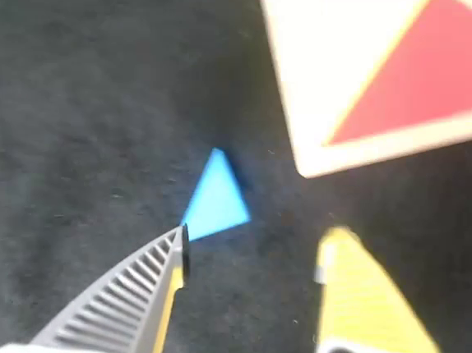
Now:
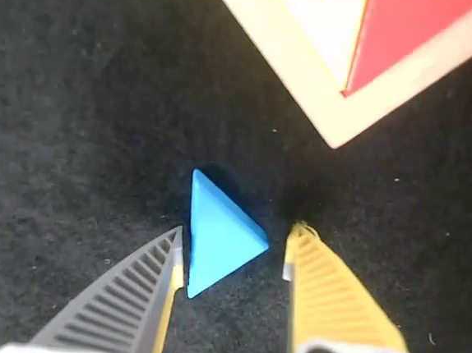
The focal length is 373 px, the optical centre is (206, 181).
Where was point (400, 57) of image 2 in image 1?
[367, 137]
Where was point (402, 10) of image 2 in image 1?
[379, 109]
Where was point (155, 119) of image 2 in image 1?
[200, 111]
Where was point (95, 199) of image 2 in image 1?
[131, 149]
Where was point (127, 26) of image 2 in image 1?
[211, 45]
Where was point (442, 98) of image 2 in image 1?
[382, 173]
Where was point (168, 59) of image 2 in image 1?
[228, 77]
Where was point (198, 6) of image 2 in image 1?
[262, 54]
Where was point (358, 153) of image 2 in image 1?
[320, 187]
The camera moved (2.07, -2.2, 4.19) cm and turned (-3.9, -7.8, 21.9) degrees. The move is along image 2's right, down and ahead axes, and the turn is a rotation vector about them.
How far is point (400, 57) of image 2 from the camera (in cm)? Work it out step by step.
Match in image 1: (367, 137)
Lens distortion: small
Without the rotation = (367, 137) rotated by (3.9, 7.8, -21.9) degrees = (397, 35)
Disparity in y = 35 - 57 = -22 px
Pixels from centre = 35 - 181 = -146 px
Depth = (focal length * move down - pixels from centre * move ahead) / disparity = (373 * (-2.2) - (-146) * 4.19) / (-22) = (-820.6 - (-611.74)) / (-22) = -208.86 / (-22) = 9.5 cm
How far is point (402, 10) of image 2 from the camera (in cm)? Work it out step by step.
Match in image 1: (379, 109)
Lens distortion: small
Without the rotation = (379, 109) rotated by (3.9, 7.8, -21.9) degrees = (399, 1)
Disparity in y = 1 - 10 = -9 px, too small to triangulate
Depth by eye: about 9.1 cm
